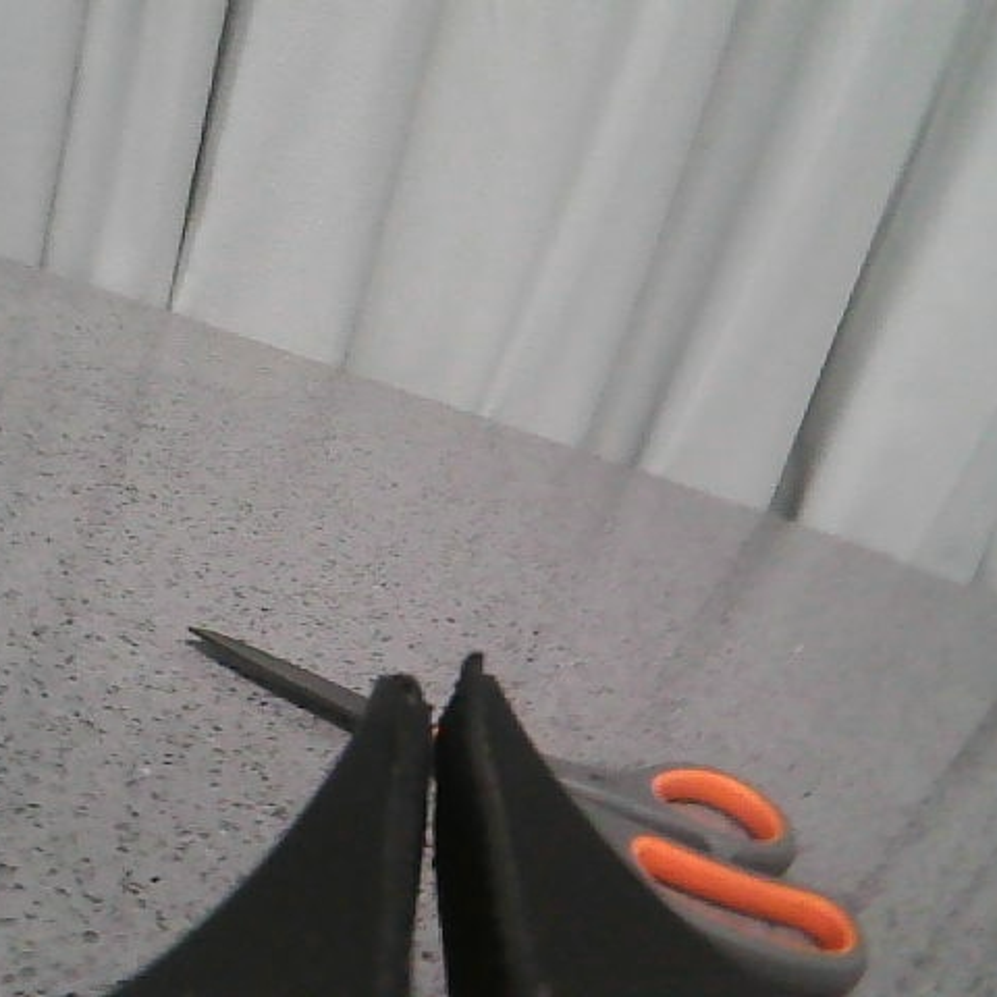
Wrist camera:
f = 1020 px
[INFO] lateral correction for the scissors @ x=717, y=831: right
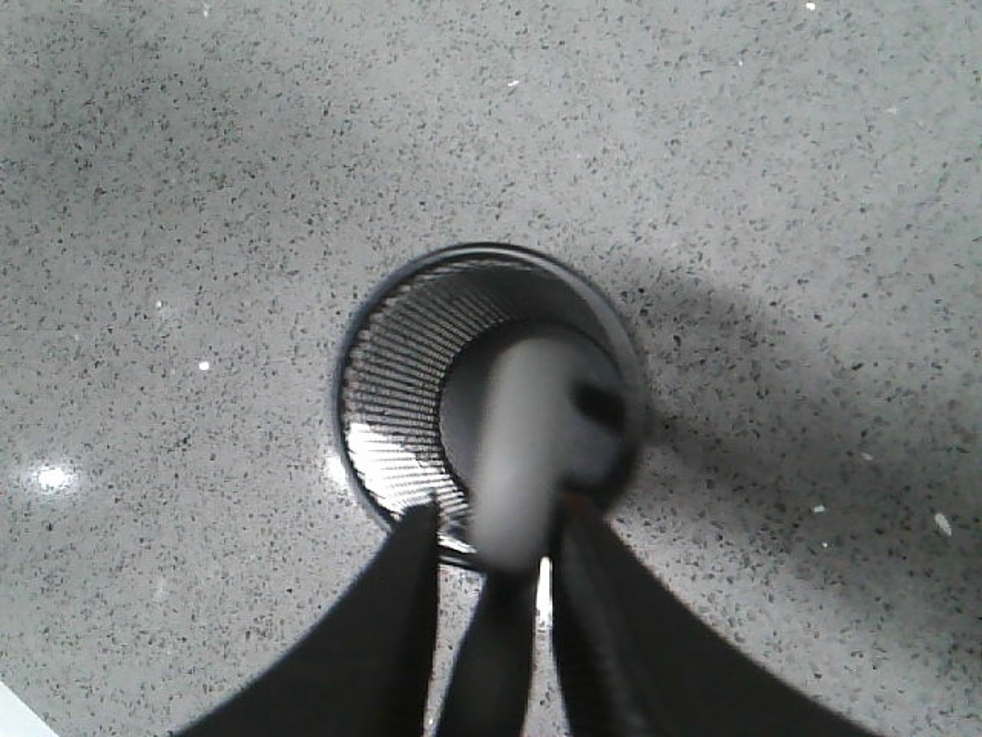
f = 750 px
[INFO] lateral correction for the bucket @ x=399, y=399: left
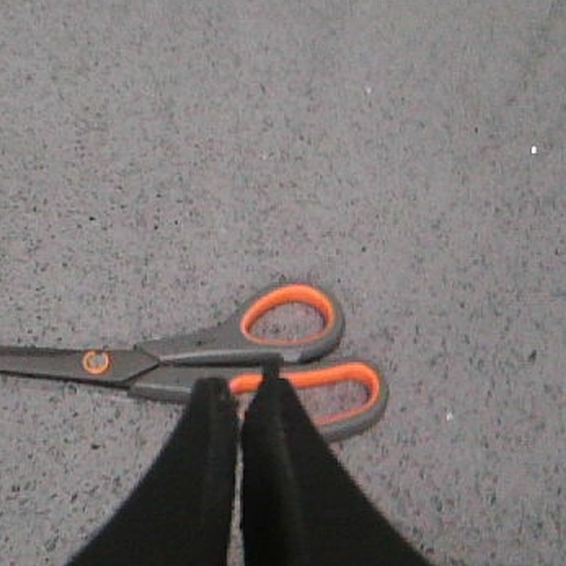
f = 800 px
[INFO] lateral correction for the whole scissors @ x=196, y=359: left
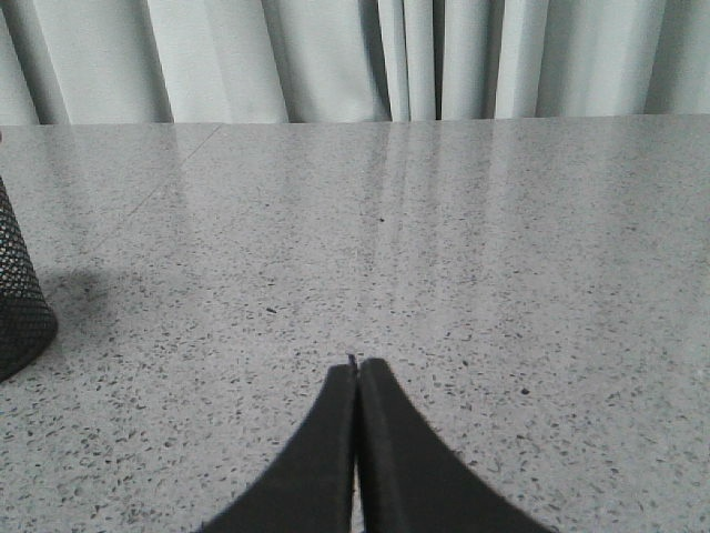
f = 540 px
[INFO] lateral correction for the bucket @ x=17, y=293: left
